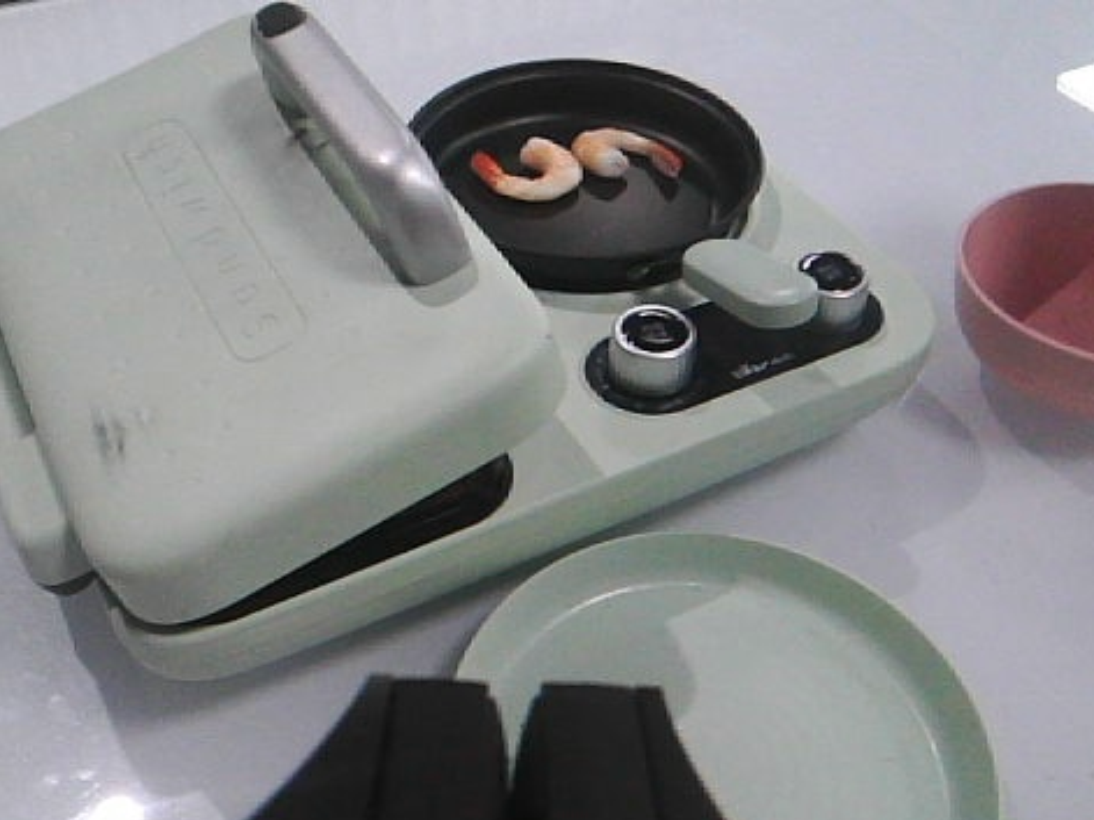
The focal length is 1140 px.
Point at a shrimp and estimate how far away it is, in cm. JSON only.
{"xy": [600, 149], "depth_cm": 54.5}
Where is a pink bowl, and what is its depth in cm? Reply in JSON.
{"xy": [1060, 314], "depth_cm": 54.8}
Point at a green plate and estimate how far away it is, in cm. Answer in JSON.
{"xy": [832, 732], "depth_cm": 40.4}
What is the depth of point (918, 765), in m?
0.40
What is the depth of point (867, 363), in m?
0.45
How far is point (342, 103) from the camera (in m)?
0.38
